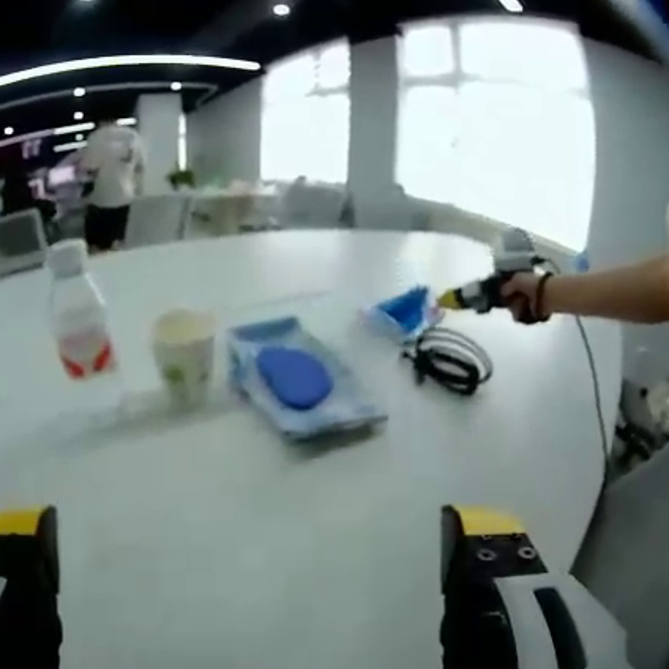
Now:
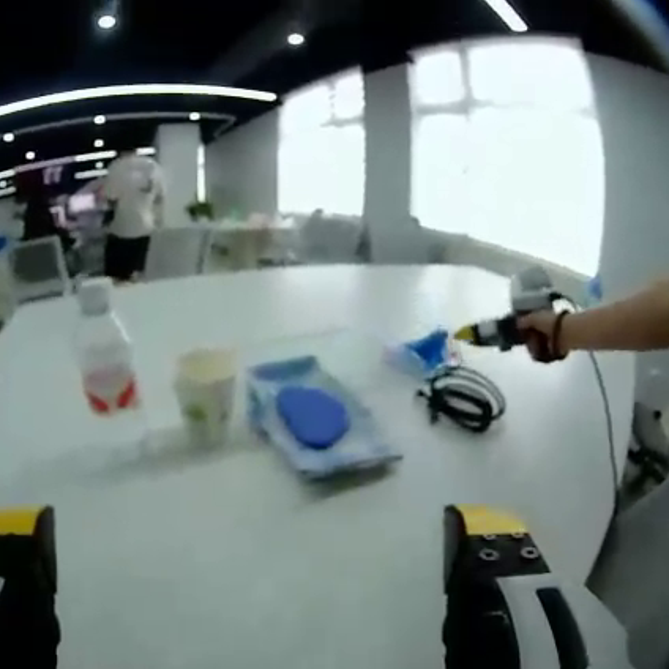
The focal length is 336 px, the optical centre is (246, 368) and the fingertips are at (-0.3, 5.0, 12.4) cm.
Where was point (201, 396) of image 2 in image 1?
[179, 357]
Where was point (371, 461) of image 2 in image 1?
[356, 422]
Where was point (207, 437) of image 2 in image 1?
[186, 399]
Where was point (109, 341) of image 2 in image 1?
[83, 303]
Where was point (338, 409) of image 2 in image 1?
[320, 369]
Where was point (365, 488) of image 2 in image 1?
[350, 449]
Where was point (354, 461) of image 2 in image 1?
[338, 422]
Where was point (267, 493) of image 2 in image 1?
[250, 454]
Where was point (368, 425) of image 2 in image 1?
[351, 385]
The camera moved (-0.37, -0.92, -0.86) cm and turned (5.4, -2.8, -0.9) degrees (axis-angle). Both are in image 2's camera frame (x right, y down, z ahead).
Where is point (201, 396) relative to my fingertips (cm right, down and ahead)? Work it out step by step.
Same point in image 1: (179, 357)
Lens distortion: small
Corrected for the turn = (179, 357) rotated by (-5.4, 2.8, 0.9) degrees = (196, 388)
Disparity in y = 388 − 396 = -8 px, too small to triangulate
Depth by eye ≈ 30.2 cm
Right of the camera = (x − centre x) × depth ÷ focal length = (201 − 246) × 30.2 ÷ 336 = -4.0 cm
Down from the camera = (y − centre y) × depth ÷ focal length = (396 − 368) × 30.2 ÷ 336 = 2.5 cm
Offset = (right, down, depth) − fingertips = (-4.0, 2.5, 30.2) − (-0.3, 5.0, 12.4) = (-3.7, -2.5, 17.8) cm
Would closing now pinch that exact spot? no
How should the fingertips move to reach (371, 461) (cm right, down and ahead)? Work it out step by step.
Same point in image 1: (356, 422)
Lens distortion: small
Corrected for the turn = (356, 422) rotated by (-5.4, 2.8, 0.9) degrees = (376, 458)
Disparity in x = 376 − 371 = 5 px, too small to triangulate
Depth by eye ≈ 28.4 cm
Right of the camera ≈ 11.4 cm
Down from the camera ≈ 8.5 cm
Offset = (right, down, depth) − fingertips = (11.4, 8.5, 28.4) − (-0.3, 5.0, 12.4) = (11.7, 3.5, 16.0) cm
Would closing now pinch that exact spot? no
